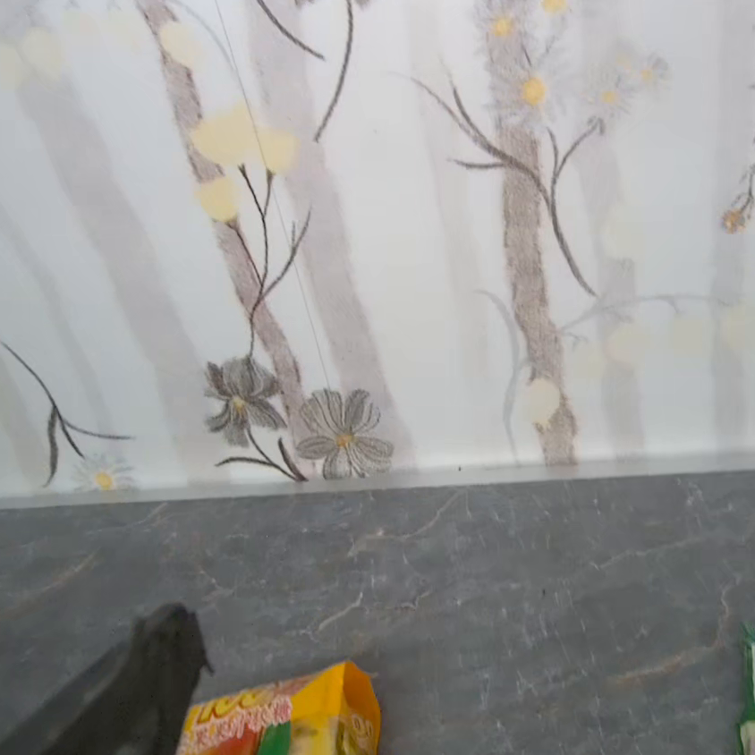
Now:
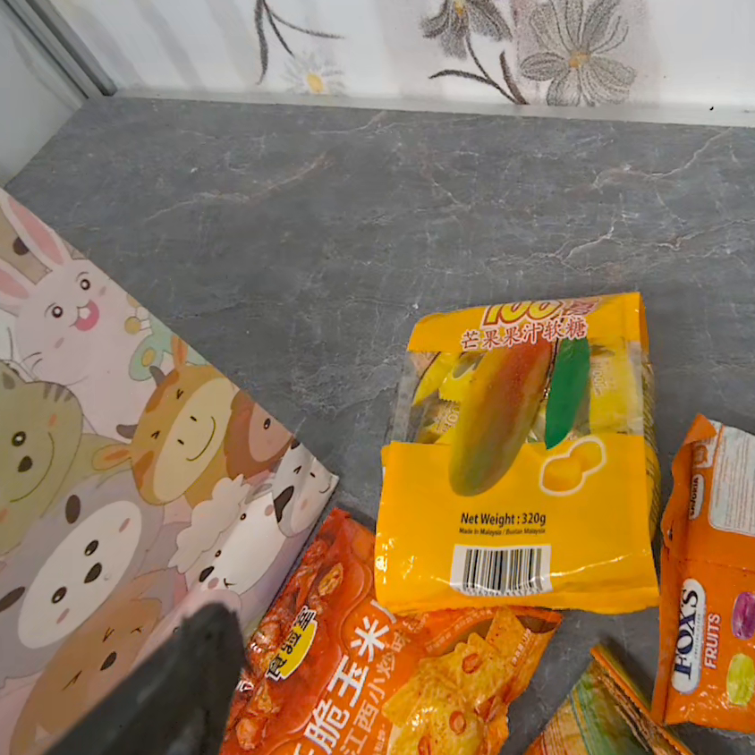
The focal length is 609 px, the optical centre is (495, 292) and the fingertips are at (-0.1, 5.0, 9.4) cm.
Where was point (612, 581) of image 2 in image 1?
out of view
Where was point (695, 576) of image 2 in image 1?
out of view
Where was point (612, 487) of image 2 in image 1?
out of view
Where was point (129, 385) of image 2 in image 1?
out of view
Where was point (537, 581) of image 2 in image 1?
out of view
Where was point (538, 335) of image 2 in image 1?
[245, 727]
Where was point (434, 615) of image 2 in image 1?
out of view
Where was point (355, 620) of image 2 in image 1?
out of view
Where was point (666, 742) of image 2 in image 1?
out of view
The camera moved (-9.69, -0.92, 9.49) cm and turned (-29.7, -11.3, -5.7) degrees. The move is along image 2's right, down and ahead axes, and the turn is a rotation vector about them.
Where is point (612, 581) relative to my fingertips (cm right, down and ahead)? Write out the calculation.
In image 1: out of view, so can't triangulate
Depth by eye ≈ 26.0 cm
Right of the camera ≈ 5.0 cm
Down from the camera ≈ 11.6 cm
Offset = (right, down, depth) - fingertips = (5.0, 11.6, 26.0) - (-0.1, 5.0, 9.4) = (5.1, 6.6, 16.6) cm
Would closing now pinch that exact spot? no
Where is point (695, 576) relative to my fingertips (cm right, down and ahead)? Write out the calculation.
In image 1: out of view, so can't triangulate
Depth by eye ≈ 28.3 cm
Right of the camera ≈ 9.3 cm
Down from the camera ≈ 12.4 cm
Offset = (right, down, depth) - fingertips = (9.3, 12.4, 28.3) - (-0.1, 5.0, 9.4) = (9.4, 7.4, 18.9) cm
Would closing now pinch that exact spot? no
